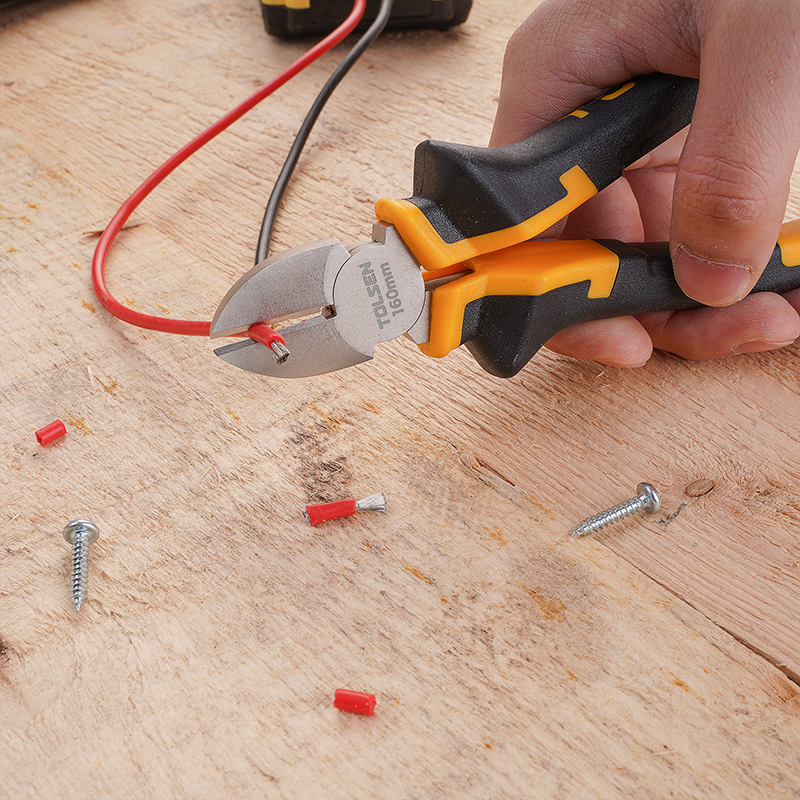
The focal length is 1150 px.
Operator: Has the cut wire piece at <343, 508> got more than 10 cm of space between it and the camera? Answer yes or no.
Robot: Yes
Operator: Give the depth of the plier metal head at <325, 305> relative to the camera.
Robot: Approximately 24.7 cm.
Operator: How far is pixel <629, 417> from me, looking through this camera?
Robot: Estimated at 28.7 cm.
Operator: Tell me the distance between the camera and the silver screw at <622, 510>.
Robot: Roughly 26.2 cm.
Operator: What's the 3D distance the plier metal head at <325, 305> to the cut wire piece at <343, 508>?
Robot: About 4.7 cm, straight-line.
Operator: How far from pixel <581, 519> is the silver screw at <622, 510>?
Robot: Close to 1.0 cm.
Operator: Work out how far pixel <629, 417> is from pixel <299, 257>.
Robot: Roughly 9.6 cm.
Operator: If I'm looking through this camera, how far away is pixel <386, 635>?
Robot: I'd estimate 24.2 cm.
